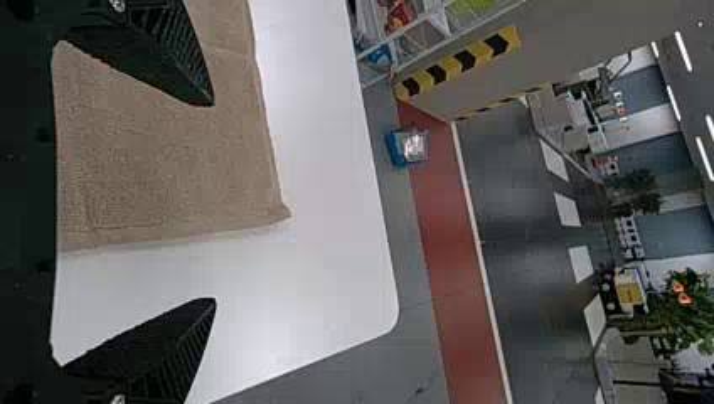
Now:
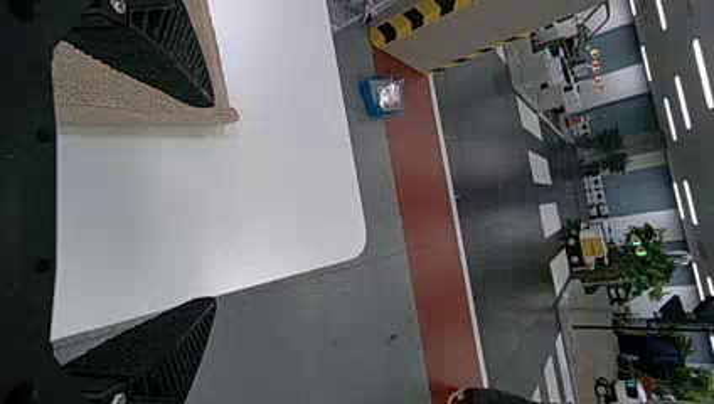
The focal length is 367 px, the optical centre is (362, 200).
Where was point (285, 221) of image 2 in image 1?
[327, 305]
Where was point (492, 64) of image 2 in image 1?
[514, 111]
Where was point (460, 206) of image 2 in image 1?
[486, 252]
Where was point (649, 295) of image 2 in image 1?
[698, 348]
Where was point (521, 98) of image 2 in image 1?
[544, 140]
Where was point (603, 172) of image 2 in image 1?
[636, 213]
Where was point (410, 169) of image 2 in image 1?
[434, 216]
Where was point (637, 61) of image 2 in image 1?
[664, 101]
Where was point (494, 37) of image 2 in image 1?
[515, 88]
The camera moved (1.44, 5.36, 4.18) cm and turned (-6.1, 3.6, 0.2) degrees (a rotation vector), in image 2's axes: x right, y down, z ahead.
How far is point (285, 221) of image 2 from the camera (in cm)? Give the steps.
Same point in image 1: (327, 305)
Lens distortion: small
With the camera's turn undone = (327, 305) rotated by (6.1, -3.6, -0.2) degrees = (305, 265)
Shift in y = 265 − 221 = 44 px
Pixels from centre = 265 − 200 = 65 px
Depth = (focal length × move down − pixels from centre × move ahead) / shift = (367 × 5.36 − 65 × 4.18) / 44 = (1967.12 − 271.7) / 44 = 1695.42 / 44 = 38.5 cm
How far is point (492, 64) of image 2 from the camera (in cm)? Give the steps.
Same point in image 1: (514, 111)
Lens distortion: small
With the camera's turn undone = (514, 111) rotated by (6.1, -3.6, -0.2) degrees = (492, 71)
Shift in y = 71 − 64 = 7 px, too small to triangulate
Depth ≈ 514.4 cm
